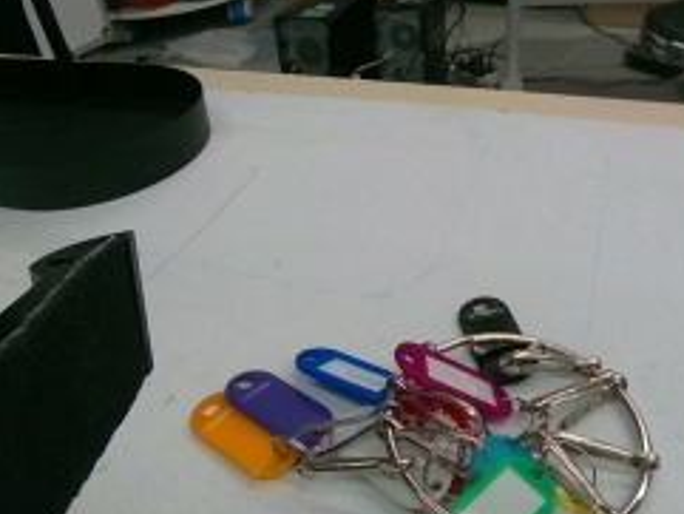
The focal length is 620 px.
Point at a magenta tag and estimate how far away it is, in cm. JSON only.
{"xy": [432, 370], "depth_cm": 21.7}
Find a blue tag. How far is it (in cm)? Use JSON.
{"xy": [347, 376], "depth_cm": 23.7}
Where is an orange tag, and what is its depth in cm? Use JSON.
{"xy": [228, 430], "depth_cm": 22.2}
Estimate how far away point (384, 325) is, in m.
0.264
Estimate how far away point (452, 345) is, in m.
0.239
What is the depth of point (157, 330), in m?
0.271
